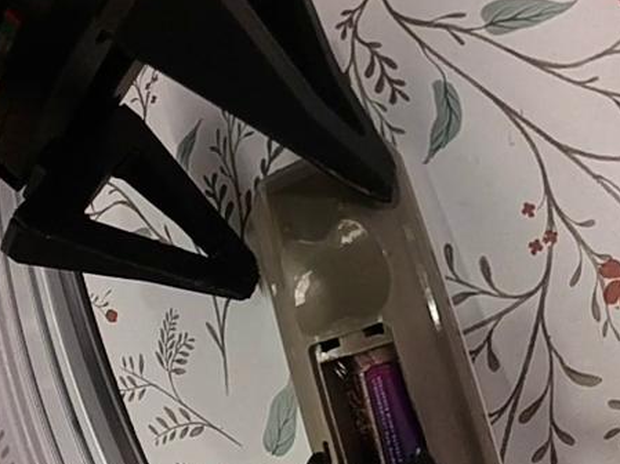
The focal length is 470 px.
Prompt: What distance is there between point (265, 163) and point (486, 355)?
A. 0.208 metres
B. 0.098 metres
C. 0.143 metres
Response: B. 0.098 metres

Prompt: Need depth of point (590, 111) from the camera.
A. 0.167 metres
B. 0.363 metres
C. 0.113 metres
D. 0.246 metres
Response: C. 0.113 metres

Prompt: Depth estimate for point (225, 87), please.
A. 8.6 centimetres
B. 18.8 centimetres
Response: A. 8.6 centimetres

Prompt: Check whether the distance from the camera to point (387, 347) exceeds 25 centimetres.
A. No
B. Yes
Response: A. No

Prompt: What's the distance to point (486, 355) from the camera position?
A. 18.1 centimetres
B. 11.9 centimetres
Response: B. 11.9 centimetres

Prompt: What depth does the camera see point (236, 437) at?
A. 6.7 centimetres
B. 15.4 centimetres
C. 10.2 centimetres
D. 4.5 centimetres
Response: B. 15.4 centimetres

